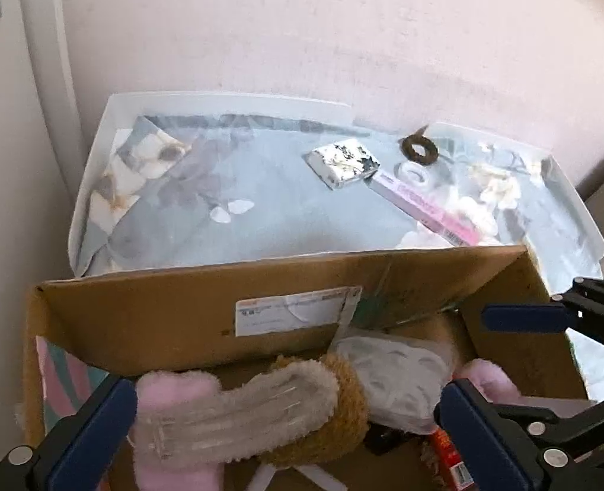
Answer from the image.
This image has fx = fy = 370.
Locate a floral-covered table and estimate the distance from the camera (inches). (194,209), 13 inches
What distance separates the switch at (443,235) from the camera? not in frame
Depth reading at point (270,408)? 7 inches
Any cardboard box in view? yes
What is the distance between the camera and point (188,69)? 13 inches
